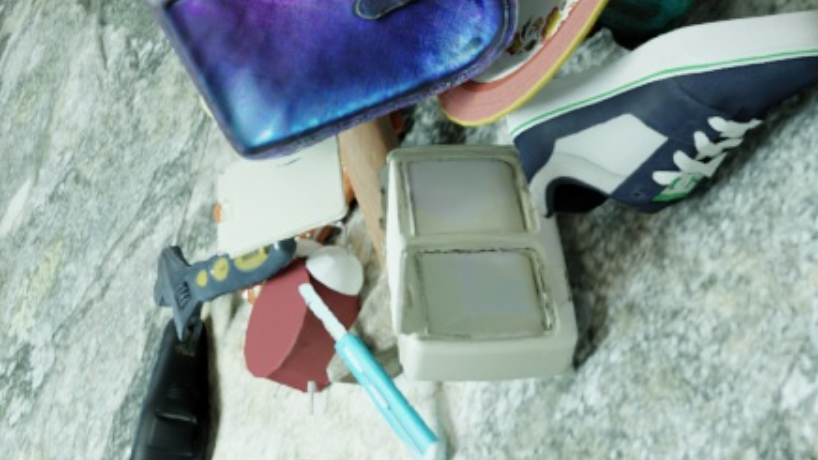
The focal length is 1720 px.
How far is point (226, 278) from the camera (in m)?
1.228
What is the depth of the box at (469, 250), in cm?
92.4
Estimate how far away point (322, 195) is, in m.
1.219
